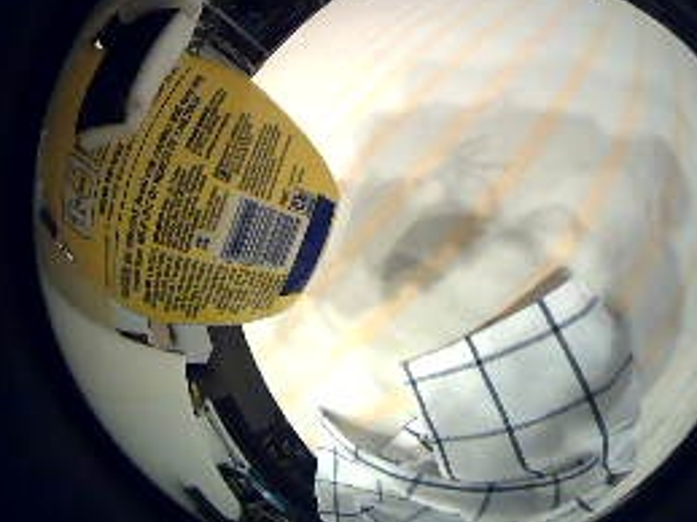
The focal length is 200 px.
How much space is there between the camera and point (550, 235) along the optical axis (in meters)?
0.095

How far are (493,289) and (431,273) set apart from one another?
0.157ft

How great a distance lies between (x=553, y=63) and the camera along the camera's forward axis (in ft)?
0.215

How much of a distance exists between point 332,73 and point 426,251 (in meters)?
0.361

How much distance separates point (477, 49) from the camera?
4.67 inches

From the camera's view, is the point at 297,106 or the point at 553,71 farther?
the point at 297,106

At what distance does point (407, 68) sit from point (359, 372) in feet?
1.159

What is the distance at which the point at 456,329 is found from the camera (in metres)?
0.135

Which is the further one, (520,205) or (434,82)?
(434,82)

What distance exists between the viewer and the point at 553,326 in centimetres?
8.0

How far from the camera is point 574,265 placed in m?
0.083

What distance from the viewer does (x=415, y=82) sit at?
168 mm

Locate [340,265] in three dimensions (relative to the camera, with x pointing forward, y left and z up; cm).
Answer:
(20.3, 0.8, -0.4)

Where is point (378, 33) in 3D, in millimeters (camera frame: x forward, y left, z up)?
(223, -25, 417)

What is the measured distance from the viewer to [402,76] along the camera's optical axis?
0.180 metres

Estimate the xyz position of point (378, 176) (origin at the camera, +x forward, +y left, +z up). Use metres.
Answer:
(0.187, -0.027, 0.083)

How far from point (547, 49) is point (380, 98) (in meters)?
0.226

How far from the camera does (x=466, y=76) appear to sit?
13.0 cm

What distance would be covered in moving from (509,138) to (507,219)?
7.3cm

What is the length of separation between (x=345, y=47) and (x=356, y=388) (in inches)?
21.92

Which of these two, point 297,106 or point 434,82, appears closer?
point 434,82
